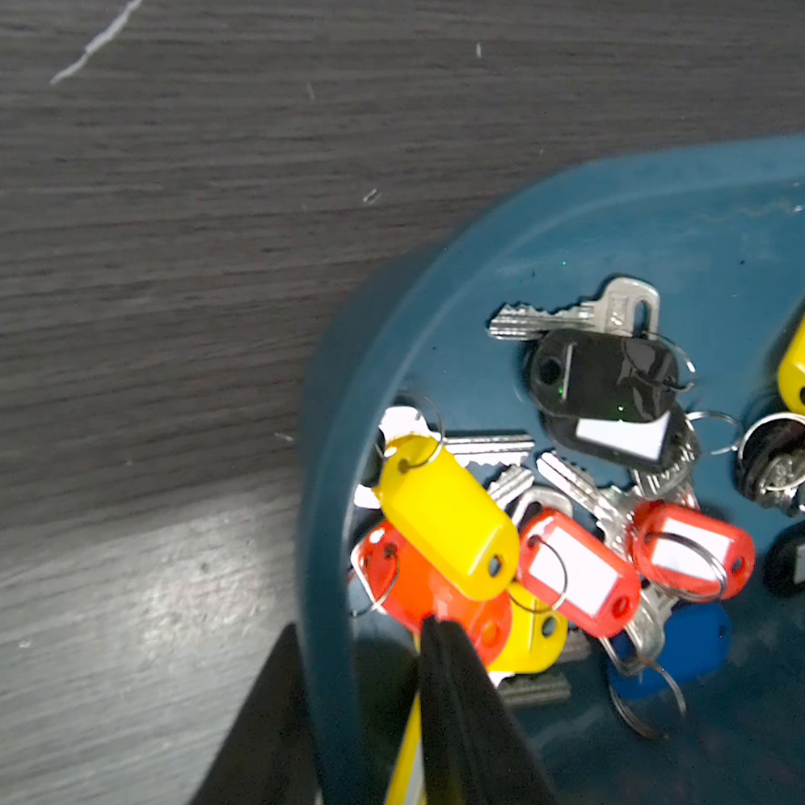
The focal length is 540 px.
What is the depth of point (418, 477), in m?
0.114
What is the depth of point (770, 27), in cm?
15.5
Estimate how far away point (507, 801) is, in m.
0.058
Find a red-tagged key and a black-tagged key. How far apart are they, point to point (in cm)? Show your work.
Red-tagged key: pixel (571, 566), depth ~ 13.6 cm
Black-tagged key: pixel (599, 375), depth ~ 12.9 cm
Offset in the image plane ~ 4.5 cm
Depth offset = 13.6 - 12.9 = 0.7 cm
Straight-line distance = sqrt(offset in the image plane**2 + depth offset**2) = sqrt(4.5**2 + 0.7**2) = 4.6 cm
